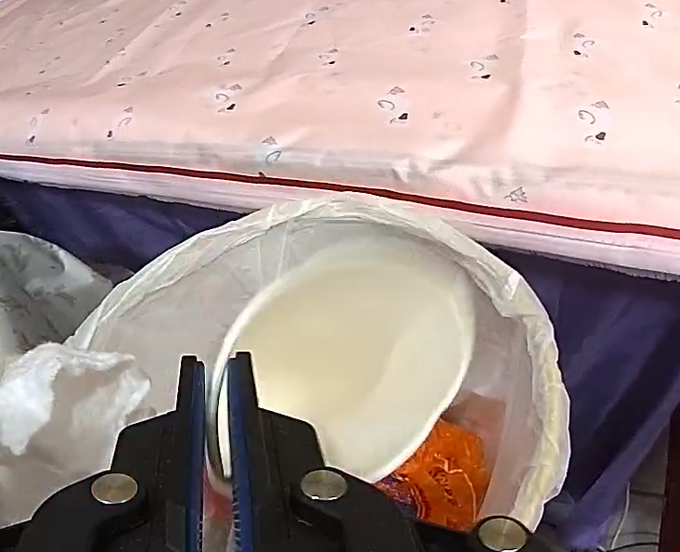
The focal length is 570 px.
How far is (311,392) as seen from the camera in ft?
0.510

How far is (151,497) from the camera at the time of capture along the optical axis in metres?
0.079

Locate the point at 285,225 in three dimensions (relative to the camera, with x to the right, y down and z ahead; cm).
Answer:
(-3.2, -2.9, 33.4)

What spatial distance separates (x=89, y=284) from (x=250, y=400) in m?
0.523

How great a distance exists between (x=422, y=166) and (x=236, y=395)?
0.222 metres

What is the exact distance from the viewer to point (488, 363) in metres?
0.308

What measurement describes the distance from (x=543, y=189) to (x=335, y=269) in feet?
0.529

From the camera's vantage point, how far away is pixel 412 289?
0.533 ft

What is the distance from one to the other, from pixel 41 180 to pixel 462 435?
1.273 ft

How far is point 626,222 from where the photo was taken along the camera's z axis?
10.12 inches

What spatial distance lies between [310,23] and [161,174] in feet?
0.648

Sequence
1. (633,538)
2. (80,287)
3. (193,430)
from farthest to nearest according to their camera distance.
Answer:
(633,538) > (80,287) > (193,430)

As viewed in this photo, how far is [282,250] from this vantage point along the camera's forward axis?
1.129ft

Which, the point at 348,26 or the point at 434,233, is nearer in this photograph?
the point at 434,233

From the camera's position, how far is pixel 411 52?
0.391 m

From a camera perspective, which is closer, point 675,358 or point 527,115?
point 527,115

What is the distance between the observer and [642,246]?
25.4 centimetres

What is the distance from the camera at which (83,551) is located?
6.2 centimetres

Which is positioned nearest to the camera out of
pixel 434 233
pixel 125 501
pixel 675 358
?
pixel 125 501

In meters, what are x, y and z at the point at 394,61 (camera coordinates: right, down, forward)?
(0.043, -0.149, 0.386)

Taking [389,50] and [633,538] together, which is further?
[633,538]

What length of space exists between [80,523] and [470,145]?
0.917ft

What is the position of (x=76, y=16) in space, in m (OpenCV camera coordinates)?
(-0.361, -0.370, 0.691)
